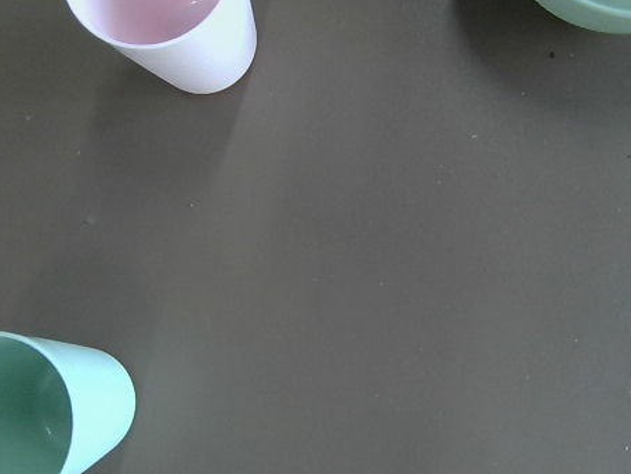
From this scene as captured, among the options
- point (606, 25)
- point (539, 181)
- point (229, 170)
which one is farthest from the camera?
point (229, 170)

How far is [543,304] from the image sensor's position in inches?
12.36

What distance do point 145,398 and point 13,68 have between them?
0.651ft

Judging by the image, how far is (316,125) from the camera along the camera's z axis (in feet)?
1.124

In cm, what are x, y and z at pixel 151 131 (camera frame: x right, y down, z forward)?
(-8.9, -5.7, 35.4)

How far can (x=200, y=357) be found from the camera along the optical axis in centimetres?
33.3

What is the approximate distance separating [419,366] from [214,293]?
0.113 metres

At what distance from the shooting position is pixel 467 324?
31.8cm

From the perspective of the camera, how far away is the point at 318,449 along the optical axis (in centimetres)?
31.9

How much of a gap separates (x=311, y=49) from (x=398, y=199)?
94 mm

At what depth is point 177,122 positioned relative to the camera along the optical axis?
0.353 m

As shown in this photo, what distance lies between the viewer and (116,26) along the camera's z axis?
0.311m

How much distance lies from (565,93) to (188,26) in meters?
0.204

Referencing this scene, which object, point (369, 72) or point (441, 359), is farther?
point (369, 72)

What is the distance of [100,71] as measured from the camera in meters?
0.363

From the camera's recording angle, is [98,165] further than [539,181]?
Yes

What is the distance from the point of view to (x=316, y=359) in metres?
0.325

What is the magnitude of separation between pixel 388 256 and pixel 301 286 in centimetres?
4.8

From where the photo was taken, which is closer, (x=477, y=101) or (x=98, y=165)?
(x=477, y=101)

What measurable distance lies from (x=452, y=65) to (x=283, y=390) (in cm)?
19.0

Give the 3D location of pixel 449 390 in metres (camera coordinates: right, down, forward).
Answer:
(0.067, 0.077, 0.314)

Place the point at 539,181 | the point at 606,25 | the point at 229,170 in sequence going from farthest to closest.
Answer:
the point at 229,170 → the point at 539,181 → the point at 606,25

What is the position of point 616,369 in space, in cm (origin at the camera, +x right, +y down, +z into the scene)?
(14.8, 6.5, 30.5)
